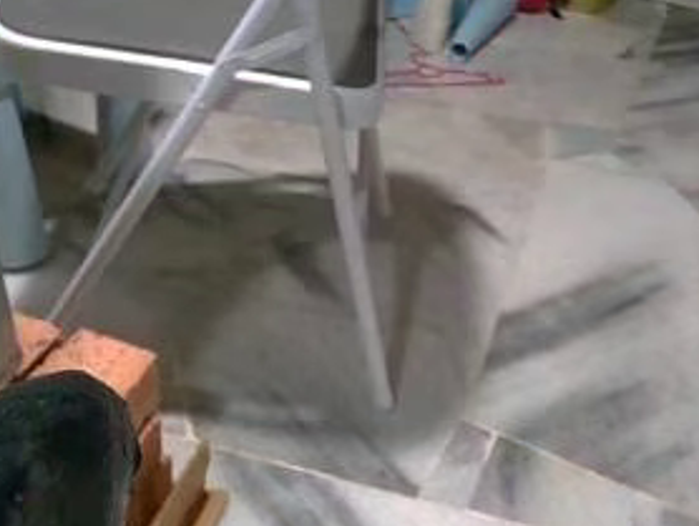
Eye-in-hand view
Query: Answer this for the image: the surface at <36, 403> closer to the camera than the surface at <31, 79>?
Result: Yes
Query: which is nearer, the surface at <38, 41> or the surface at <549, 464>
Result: surface at <38, 41>
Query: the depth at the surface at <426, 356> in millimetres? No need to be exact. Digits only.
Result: 1246
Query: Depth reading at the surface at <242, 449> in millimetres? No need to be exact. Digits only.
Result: 1103
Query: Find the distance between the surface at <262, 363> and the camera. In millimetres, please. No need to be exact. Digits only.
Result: 1215
